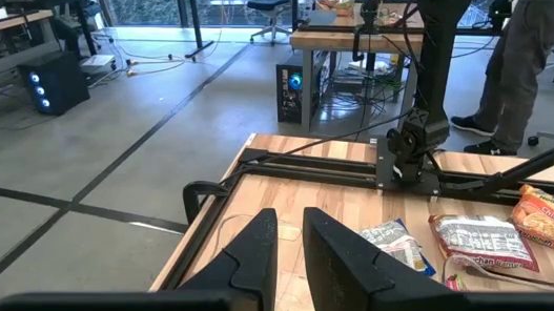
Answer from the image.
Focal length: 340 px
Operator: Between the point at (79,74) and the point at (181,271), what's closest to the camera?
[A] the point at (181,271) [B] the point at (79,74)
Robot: [A]
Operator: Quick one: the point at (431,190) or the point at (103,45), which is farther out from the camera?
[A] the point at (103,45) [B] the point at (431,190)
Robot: [A]
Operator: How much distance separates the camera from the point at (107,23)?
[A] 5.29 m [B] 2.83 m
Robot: [A]
